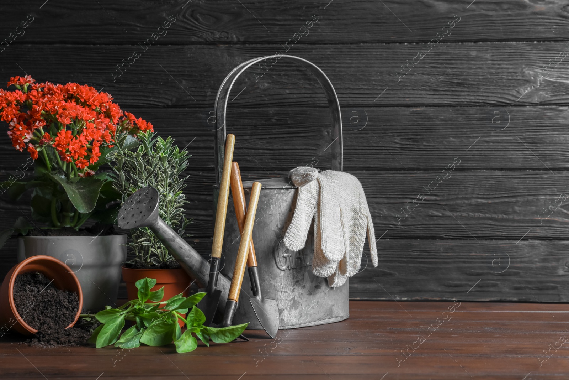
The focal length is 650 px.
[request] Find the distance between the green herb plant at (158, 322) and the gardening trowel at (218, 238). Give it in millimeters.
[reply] About 134 mm, straight-line.
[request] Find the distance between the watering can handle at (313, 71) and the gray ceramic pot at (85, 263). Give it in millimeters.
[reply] About 446 mm, straight-line.
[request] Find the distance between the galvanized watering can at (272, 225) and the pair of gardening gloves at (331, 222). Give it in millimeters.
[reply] About 83 mm, straight-line.
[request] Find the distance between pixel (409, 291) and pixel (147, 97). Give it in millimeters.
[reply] About 568 mm, straight-line.
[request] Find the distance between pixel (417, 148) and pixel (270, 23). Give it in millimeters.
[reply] About 334 mm, straight-line.
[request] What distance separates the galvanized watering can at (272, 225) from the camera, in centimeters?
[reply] Maybe 91.1 cm.
